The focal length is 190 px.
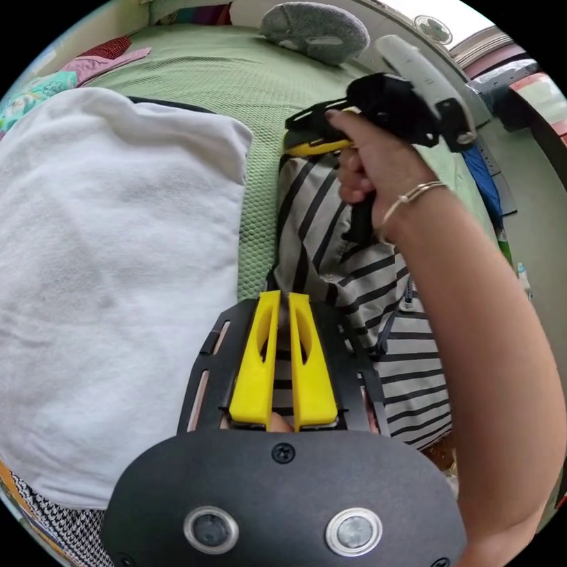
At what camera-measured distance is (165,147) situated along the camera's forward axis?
4.70 inches

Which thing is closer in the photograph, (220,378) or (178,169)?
(220,378)

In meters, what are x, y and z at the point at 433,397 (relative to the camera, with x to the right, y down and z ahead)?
(0.320, 0.233, 0.290)

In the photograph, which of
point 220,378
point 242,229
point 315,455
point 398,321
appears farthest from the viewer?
point 398,321

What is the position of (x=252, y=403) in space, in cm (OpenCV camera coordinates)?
(-1.1, 4.3, 6.1)

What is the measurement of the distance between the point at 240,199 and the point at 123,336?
15.2 centimetres

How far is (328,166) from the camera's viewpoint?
29.1 centimetres

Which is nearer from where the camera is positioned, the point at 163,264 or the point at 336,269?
the point at 163,264

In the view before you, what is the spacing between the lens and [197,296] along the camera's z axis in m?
0.139

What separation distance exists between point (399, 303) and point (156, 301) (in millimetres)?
330

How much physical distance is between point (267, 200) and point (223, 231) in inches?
4.47

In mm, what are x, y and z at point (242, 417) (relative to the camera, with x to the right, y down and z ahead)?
(-15, 46, 57)

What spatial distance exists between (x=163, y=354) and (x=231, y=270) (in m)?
0.087

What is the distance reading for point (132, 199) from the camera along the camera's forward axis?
106 millimetres

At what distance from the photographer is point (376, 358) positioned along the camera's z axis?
27.4 cm

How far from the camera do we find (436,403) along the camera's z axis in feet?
0.950

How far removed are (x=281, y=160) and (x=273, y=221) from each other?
111 mm

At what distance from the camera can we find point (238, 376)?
7.1 cm

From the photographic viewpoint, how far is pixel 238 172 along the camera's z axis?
0.169 m

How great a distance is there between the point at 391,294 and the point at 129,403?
33.6 cm

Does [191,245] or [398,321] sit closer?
[191,245]

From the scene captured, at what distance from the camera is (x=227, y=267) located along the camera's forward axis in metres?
0.162

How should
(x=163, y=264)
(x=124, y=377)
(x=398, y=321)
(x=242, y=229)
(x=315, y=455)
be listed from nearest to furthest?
(x=315, y=455), (x=124, y=377), (x=163, y=264), (x=242, y=229), (x=398, y=321)
